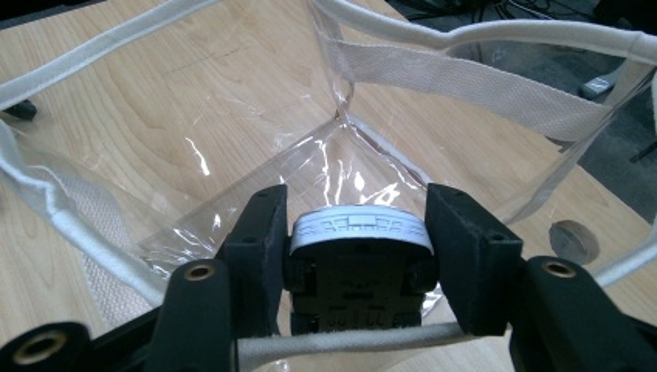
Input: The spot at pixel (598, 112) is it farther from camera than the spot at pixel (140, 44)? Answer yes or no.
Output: no
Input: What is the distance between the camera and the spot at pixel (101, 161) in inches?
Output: 12.2 in
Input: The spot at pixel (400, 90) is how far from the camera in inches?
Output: 15.0 in
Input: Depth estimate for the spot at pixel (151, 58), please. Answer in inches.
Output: 14.8 in
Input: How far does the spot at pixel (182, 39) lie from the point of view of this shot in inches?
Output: 15.4 in
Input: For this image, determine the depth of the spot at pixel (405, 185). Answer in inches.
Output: 12.7 in
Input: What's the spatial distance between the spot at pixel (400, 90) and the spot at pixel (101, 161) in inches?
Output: 12.3 in
